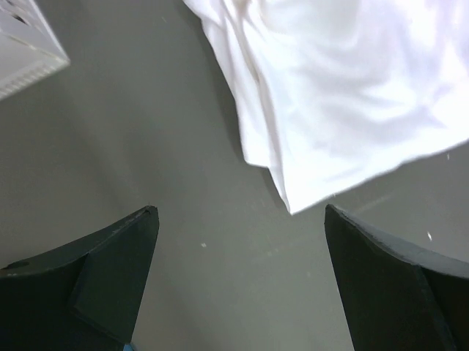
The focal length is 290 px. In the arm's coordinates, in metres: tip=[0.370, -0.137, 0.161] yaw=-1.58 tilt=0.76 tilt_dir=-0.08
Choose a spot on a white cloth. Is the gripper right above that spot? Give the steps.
White cloth: at (349, 88)
Where the gripper would land: (232, 179)
Gap right in the image ≈ 0.105 m
Gap up in the image ≈ 0.086 m
Image right, in the arm's axes = (cos(yaw), sin(yaw)) = (cos(-1.58), sin(-1.58)) = (-0.009, -1.000)
Image up, in the arm's axes = (-sin(yaw), cos(yaw)) = (1.000, -0.009)
Move = gap right × image right + gap up × image up = 0.105 × (-0.009, -1.000) + 0.086 × (1.000, -0.009) = (0.085, -0.106) m
Target = tip + move = (0.370, -0.137) + (0.085, -0.106) = (0.455, -0.243) m
Distance to move = √(0.085² + (-0.106)²) = 0.136 m
Lined up (within 0.02 m)? 0.136 ≥ 0.02, so no
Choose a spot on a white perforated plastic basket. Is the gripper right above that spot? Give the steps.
White perforated plastic basket: at (31, 51)
Where the gripper would land: (232, 179)
Gap right in the image ≈ -0.159 m
Gap up in the image ≈ 0.110 m
Image right, in the arm's axes = (cos(yaw), sin(yaw)) = (cos(-1.58), sin(-1.58)) = (-0.009, -1.000)
Image up, in the arm's axes = (-sin(yaw), cos(yaw)) = (1.000, -0.009)
Move = gap right × image right + gap up × image up = -0.159 × (-0.009, -1.000) + 0.110 × (1.000, -0.009) = (0.111, 0.158) m
Target = tip + move = (0.370, -0.137) + (0.111, 0.158) = (0.481, 0.021) m
Distance to move = √(0.111² + 0.158²) = 0.193 m
Lined up (within 0.02 m)? 0.193 ≥ 0.02, so no
